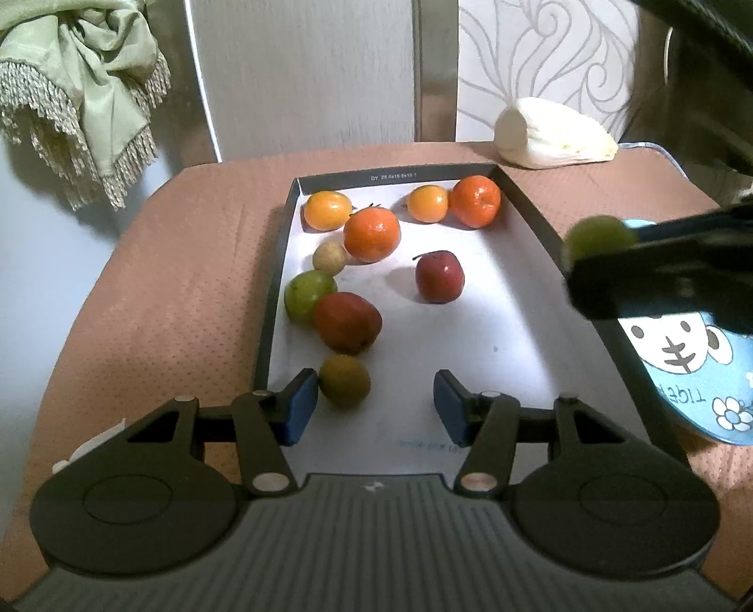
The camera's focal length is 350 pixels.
How much is the width of the red apple?
~3 centimetres.
Between the large tangerine and the darker red fruit seen at [347, 321], which is nearer the lens?
The darker red fruit.
how wide is the small olive-brown fruit seen at [345, 380], more than 6 centimetres?
No.
